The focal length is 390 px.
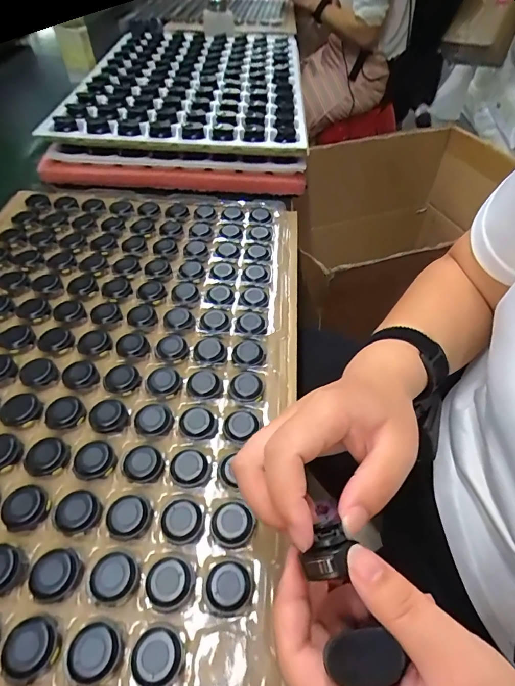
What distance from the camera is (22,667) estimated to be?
0.216 metres

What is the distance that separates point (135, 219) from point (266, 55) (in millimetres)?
449

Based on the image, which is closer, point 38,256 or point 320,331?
point 38,256

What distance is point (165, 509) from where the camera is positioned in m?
0.274

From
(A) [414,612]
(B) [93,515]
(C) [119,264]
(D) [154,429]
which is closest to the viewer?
(A) [414,612]

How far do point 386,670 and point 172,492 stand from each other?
0.174 meters

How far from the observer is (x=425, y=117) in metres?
1.855

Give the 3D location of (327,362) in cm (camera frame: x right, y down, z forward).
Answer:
(12.4, 3.4, 69.3)

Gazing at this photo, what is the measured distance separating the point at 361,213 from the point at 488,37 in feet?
4.678

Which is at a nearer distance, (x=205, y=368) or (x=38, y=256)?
(x=205, y=368)

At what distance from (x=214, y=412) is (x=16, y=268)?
0.282m

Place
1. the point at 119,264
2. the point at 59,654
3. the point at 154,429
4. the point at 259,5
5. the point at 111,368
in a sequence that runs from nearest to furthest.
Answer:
1. the point at 59,654
2. the point at 154,429
3. the point at 111,368
4. the point at 119,264
5. the point at 259,5

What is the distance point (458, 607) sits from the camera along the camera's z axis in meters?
0.277

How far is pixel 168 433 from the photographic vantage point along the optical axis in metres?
0.315

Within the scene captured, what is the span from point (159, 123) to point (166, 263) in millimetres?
222

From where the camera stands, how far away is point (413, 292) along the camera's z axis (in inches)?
14.56

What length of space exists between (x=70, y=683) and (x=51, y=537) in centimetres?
8.1

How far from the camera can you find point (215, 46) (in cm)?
72.8

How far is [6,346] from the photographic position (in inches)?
14.09

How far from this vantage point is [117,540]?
0.860 feet

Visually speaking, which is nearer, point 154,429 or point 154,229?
point 154,429

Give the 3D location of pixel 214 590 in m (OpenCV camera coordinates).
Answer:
(-0.026, 0.153, 0.242)

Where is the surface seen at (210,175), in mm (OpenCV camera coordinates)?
(-65, -232, 542)
